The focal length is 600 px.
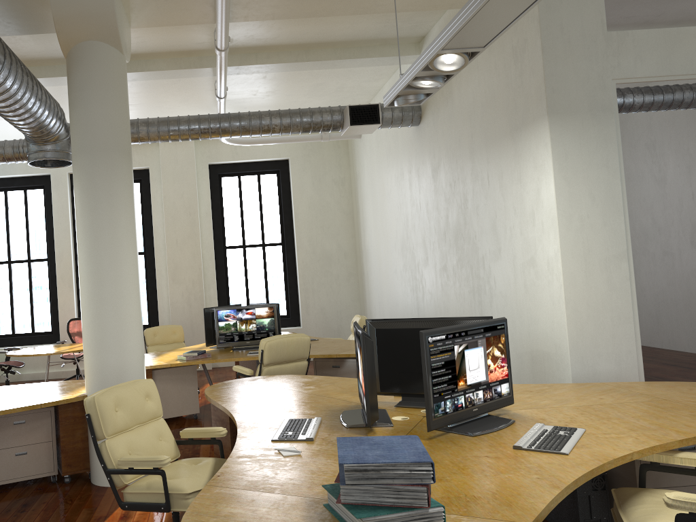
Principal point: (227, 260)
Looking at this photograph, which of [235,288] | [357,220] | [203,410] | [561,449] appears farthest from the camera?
[235,288]

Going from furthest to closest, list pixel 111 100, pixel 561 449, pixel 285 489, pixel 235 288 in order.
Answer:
1. pixel 235 288
2. pixel 111 100
3. pixel 561 449
4. pixel 285 489

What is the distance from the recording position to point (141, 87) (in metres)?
8.51

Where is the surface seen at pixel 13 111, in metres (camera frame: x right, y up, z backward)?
(-2.00, 1.40, -5.63)

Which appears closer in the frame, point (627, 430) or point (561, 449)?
point (561, 449)

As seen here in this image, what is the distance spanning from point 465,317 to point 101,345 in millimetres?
2835

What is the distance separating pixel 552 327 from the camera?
4961mm

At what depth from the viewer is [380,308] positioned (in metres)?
10.2

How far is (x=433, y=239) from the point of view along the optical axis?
7.52m

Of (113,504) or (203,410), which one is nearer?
(113,504)

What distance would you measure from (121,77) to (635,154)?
961cm

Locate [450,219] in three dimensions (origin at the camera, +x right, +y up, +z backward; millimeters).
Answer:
(2570, 481, -6934)

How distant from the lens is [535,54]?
494 centimetres

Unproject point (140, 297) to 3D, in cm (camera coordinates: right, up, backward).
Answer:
(-76, -32, -524)

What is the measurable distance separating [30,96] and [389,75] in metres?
5.31

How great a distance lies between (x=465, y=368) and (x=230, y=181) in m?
16.5

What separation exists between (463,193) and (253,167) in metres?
5.88

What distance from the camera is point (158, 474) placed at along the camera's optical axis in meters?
3.27

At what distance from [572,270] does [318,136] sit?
21.1 feet

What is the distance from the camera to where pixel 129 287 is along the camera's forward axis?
508 centimetres

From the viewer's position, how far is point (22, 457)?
504 cm

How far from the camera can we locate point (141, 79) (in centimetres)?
775

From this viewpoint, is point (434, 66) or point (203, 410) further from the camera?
point (203, 410)
